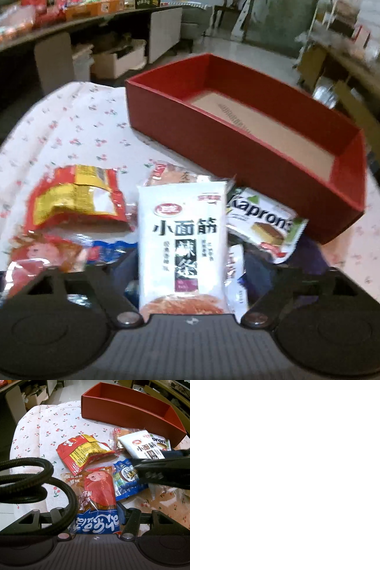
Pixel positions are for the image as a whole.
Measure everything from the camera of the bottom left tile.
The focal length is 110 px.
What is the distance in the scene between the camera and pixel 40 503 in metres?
0.153

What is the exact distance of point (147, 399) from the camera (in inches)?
11.19

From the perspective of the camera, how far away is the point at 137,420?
0.740 feet

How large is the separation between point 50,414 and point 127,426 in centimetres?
22.2

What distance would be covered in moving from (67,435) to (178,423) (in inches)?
12.70

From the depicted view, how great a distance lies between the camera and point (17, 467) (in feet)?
0.544

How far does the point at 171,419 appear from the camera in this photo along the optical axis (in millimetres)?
274

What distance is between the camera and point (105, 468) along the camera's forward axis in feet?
0.530

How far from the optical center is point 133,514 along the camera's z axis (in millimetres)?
90

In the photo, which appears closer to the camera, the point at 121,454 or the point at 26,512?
the point at 26,512

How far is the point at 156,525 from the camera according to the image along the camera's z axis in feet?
0.205

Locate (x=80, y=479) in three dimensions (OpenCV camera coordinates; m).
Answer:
(-0.019, 0.006, 0.150)

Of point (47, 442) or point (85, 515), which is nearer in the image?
point (85, 515)

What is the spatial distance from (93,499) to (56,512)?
51mm

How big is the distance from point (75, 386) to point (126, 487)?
1699 mm

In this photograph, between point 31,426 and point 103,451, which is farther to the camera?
point 31,426

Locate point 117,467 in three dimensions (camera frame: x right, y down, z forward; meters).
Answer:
(0.038, -0.013, 0.186)

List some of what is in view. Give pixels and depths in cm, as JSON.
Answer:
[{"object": "dark bar", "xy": [174, 470], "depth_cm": 8.0}, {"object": "cherry-print cloth", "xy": [45, 428], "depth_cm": 23.8}, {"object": "blue packet", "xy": [127, 481], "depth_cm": 17.2}]
